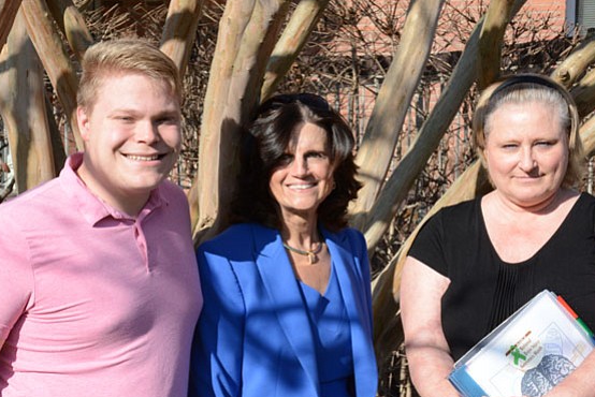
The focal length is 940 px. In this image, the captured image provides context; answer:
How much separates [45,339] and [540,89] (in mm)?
1495

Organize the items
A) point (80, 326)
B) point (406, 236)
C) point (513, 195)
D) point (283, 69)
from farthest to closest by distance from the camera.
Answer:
point (406, 236) → point (283, 69) → point (513, 195) → point (80, 326)

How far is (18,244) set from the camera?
2.19m

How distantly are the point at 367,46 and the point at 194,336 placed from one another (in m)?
3.70

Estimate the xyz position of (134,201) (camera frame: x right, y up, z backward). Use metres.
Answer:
(-0.42, -0.01, -2.44)

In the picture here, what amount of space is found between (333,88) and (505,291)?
145 inches

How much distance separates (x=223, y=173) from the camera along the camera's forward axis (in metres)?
3.00

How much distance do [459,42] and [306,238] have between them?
169 inches

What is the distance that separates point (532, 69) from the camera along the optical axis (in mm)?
5960

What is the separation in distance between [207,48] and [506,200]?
3824 mm

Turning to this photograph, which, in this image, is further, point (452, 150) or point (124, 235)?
point (452, 150)

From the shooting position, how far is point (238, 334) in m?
2.65

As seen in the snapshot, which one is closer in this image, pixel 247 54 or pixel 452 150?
pixel 247 54

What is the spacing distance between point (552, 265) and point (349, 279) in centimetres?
62

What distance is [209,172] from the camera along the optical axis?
3140 mm

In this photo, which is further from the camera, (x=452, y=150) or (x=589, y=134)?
(x=452, y=150)

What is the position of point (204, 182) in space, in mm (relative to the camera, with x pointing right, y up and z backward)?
(-314, 53, -3167)

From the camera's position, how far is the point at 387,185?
151 inches

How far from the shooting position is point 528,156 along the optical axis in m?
2.60

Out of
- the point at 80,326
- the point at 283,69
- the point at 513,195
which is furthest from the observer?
the point at 283,69

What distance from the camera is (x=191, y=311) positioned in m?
2.53

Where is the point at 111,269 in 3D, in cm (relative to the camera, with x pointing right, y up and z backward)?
(-46, -18, -231)

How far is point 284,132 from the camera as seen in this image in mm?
2806
